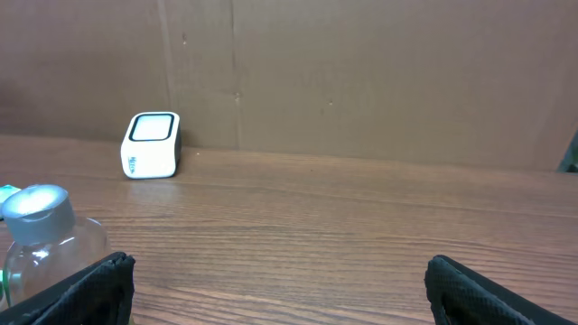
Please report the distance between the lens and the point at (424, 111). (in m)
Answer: I'd estimate 0.565 m.
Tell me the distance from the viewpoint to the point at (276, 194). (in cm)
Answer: Looks like 48.4 cm.
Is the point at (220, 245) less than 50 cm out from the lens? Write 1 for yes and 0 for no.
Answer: 1
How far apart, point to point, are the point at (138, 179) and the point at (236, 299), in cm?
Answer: Estimated: 32.3 cm.
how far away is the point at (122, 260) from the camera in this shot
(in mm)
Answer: About 86 mm.
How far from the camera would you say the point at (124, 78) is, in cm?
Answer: It's 61.9 cm away.
